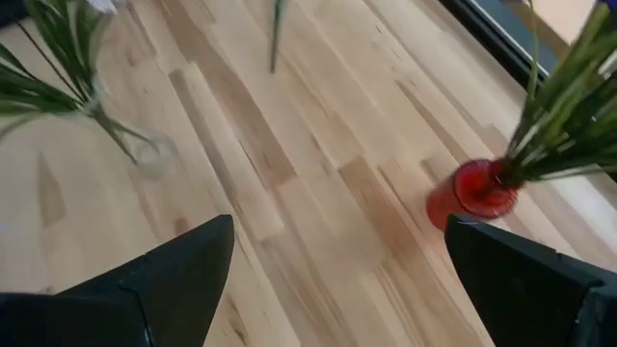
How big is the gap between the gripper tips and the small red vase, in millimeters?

213 millimetres from the fingertips.

